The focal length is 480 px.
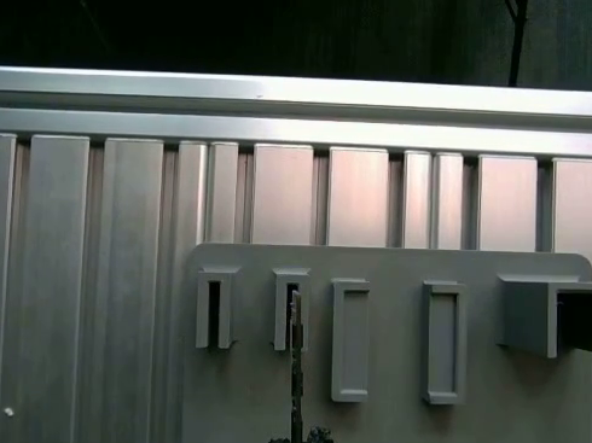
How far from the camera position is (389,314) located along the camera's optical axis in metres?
0.245

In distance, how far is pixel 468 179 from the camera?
0.876 feet

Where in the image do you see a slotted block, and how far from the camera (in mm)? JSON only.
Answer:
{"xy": [290, 275], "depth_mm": 229}

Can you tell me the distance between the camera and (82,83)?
253 mm

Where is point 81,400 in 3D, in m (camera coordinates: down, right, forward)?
(0.093, -0.111, 0.235)

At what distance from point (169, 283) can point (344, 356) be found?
0.318 feet

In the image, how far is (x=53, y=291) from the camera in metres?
0.240

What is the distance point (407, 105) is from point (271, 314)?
0.432 feet

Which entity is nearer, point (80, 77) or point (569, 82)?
point (80, 77)

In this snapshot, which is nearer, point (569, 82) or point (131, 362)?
point (131, 362)

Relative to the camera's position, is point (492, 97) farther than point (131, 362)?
Yes

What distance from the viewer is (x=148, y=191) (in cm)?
25.0

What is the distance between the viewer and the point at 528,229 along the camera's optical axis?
0.856 feet

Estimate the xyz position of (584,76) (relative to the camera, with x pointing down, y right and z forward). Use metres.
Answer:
(-0.329, 0.655, 1.158)

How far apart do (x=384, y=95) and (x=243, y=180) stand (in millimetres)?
87

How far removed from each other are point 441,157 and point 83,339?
0.211m

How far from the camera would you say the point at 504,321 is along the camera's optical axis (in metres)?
0.247

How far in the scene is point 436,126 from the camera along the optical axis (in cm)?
26.8
